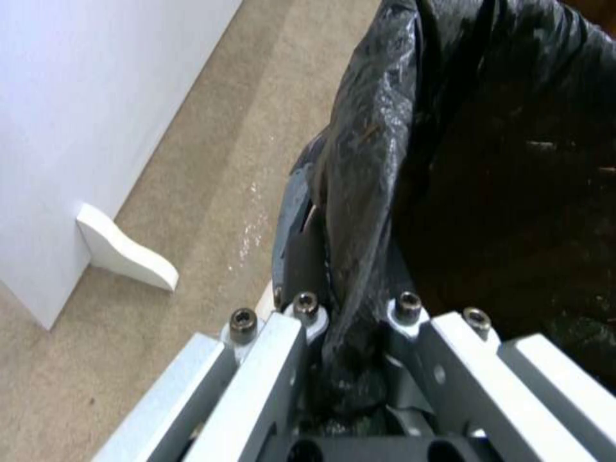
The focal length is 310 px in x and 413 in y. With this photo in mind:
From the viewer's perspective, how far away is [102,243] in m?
0.485

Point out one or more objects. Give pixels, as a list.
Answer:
- bag [481, 161]

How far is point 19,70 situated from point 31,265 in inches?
7.15

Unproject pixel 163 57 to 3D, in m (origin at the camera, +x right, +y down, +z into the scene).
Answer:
(-0.275, -0.248, 0.599)

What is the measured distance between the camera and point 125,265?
51.4cm

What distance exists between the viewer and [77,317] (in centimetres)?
49.4

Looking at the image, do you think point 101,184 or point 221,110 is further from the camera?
point 221,110

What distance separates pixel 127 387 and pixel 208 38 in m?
0.625

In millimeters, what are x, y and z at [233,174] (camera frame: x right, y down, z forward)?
(-161, -92, 692)

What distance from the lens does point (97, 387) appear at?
0.461m

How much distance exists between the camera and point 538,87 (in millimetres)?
159

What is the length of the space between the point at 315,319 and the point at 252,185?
61.3 centimetres

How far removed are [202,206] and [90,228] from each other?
20.9 centimetres

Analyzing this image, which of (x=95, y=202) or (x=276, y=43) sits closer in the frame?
(x=95, y=202)

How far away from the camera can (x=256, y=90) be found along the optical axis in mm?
827

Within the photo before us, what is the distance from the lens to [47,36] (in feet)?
1.148

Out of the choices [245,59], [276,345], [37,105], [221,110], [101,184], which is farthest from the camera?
[245,59]

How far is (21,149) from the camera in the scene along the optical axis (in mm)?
351
